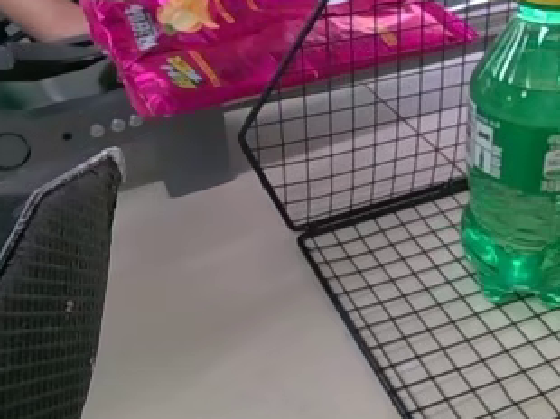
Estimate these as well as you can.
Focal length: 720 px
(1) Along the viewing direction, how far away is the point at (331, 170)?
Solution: Roughly 44.8 cm.
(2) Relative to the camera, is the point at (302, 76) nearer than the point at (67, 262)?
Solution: no
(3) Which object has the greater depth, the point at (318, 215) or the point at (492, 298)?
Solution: The point at (318, 215) is further.
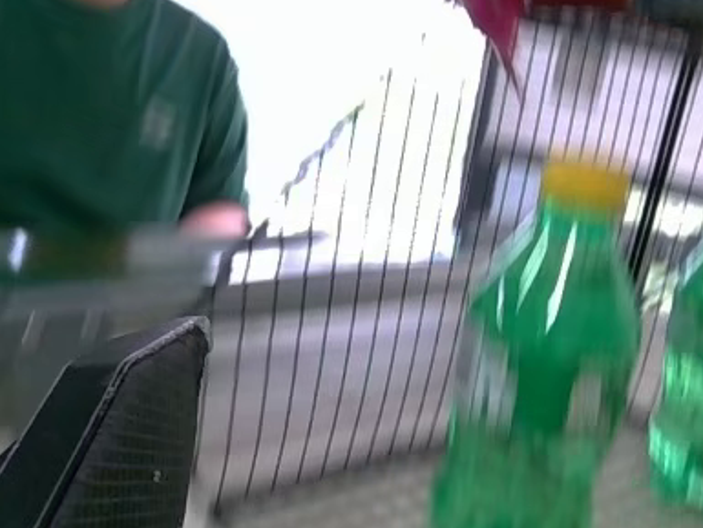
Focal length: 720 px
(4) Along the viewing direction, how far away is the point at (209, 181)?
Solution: Roughly 89.9 cm.
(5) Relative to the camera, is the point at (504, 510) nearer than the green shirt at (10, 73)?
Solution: yes
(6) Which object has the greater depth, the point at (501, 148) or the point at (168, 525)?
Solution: The point at (501, 148) is further.
